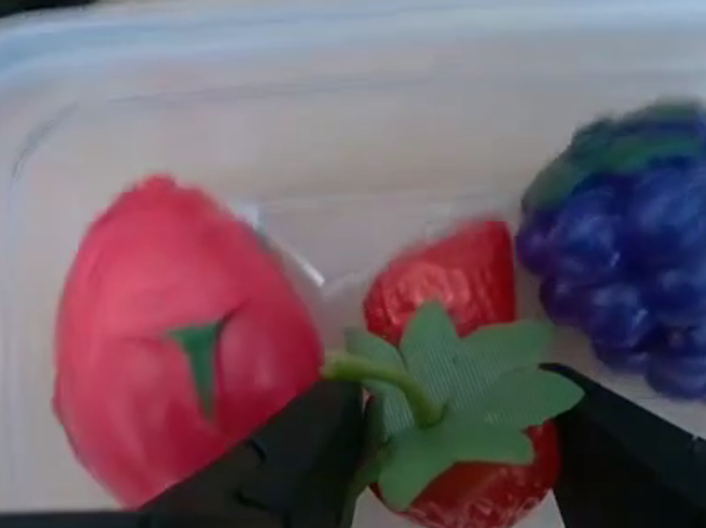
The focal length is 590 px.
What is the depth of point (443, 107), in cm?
14.2
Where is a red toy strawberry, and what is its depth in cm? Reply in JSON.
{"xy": [460, 469], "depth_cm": 8.9}
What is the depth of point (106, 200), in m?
0.137
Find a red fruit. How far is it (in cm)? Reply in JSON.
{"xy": [173, 269], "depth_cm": 9.3}
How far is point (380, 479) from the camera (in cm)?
8.9
